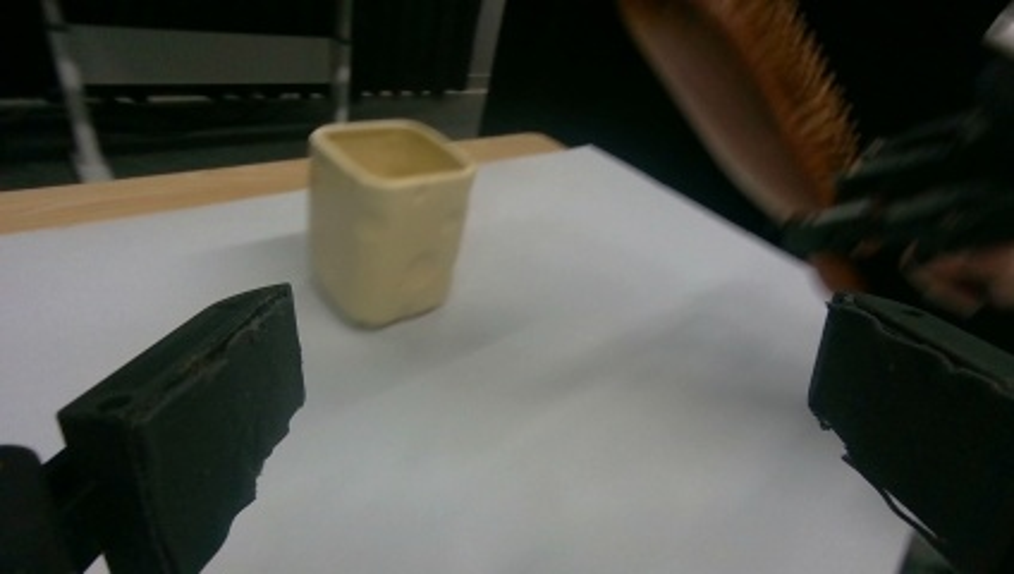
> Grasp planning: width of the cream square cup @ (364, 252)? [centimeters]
9.8 cm
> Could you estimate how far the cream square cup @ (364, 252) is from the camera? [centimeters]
30.7 cm
